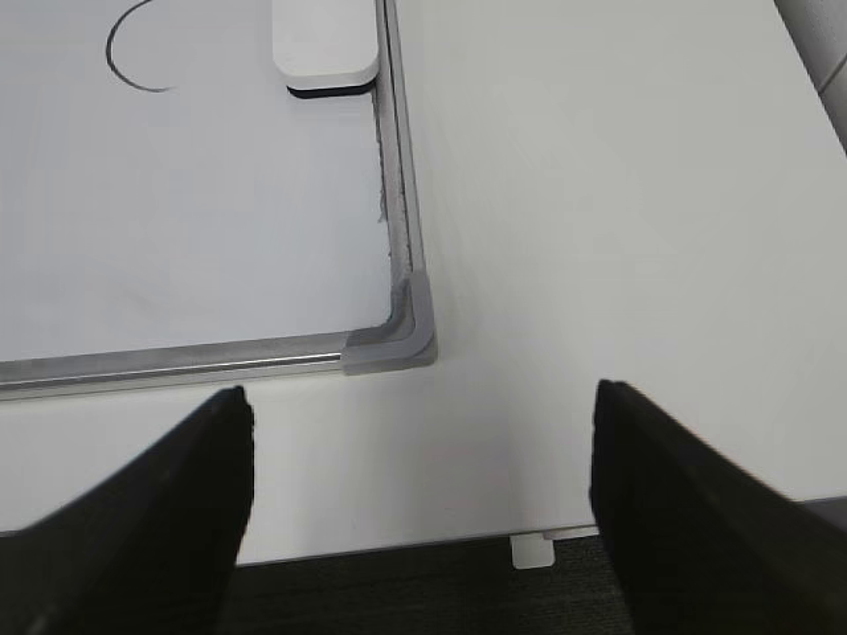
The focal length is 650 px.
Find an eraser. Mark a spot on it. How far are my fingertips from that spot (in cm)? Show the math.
Where the fingertips would meet: pixel (420, 429), depth ≈ 12.1 cm
Eraser: pixel (326, 40), depth ≈ 38.1 cm
Ahead = object depth - fingertip depth = 38.1 - 12.1 = 26.0 cm
Right of the fingertips ≈ -5.7 cm
Down from the fingertips ≈ -17.3 cm
Distance = sqrt(ahead^2 + right^2 + down^2) = sqrt(26.0^2 + (-5.7)^2 + (-17.3)^2) = 31.7 cm
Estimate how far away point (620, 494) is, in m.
0.11
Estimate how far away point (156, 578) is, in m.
0.08
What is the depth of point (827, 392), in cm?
31.6
